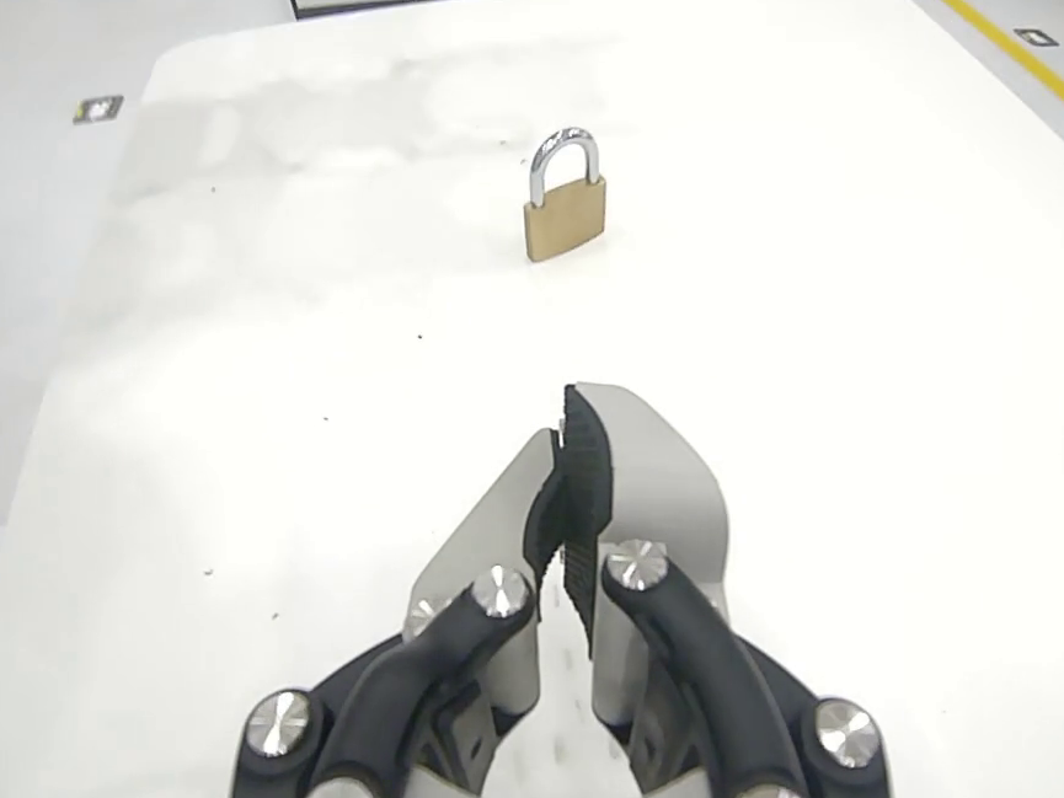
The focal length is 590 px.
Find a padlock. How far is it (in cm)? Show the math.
Pixel: (565, 218)
Edge pixels: (565, 128), (565, 252)
Size in pixels = 252 - 128 = 124 px
Physical size ≈ 6.0 cm
Depth = focal length * physical size / size in pixels = 590 * 6.0 / 124 = 28.5 cm
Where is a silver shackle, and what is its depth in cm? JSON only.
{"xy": [565, 137], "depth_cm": 26.8}
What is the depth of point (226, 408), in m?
0.260
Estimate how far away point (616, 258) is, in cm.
30.4
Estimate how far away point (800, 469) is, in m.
0.234
